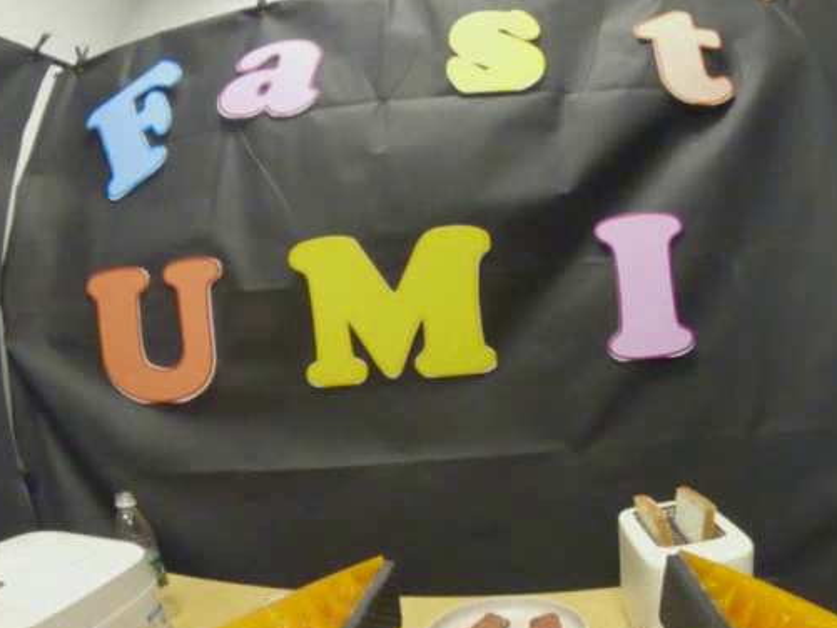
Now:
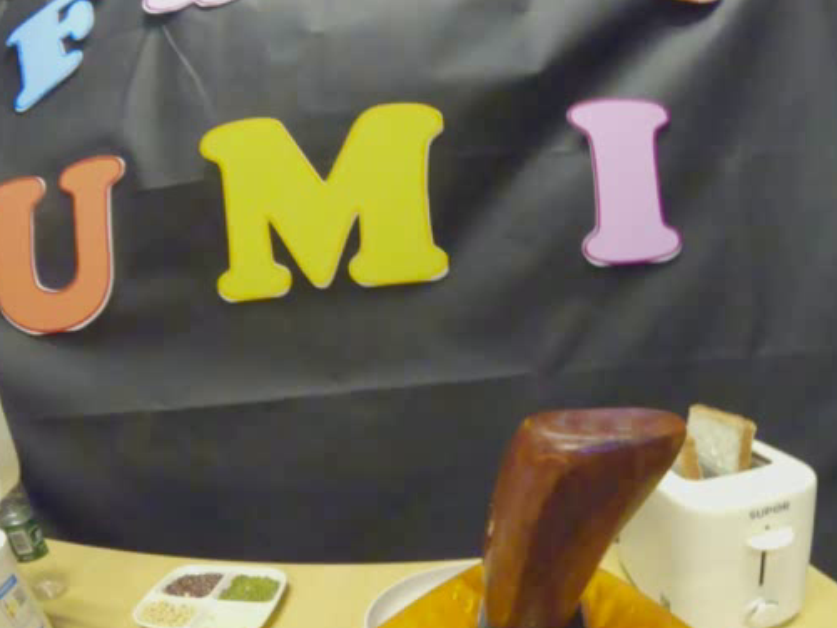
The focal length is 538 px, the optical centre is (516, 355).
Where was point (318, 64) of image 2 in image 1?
[382, 184]
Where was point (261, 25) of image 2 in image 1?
[329, 143]
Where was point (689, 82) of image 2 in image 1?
[703, 186]
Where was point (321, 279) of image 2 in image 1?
[392, 371]
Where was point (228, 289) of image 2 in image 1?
[315, 377]
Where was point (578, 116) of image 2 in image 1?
[603, 231]
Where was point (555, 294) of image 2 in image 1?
[585, 384]
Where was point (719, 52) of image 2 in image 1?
[732, 152]
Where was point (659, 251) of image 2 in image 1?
[674, 348]
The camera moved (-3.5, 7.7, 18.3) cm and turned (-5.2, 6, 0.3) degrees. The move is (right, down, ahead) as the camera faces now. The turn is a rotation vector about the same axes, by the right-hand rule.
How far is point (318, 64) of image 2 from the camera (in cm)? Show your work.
In image 1: (382, 184)
Lens distortion: too large to triangulate
Depth ≈ 68.3 cm
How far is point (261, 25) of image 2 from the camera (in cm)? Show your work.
In image 1: (329, 143)
Lens distortion: too large to triangulate
Depth ≈ 65.4 cm
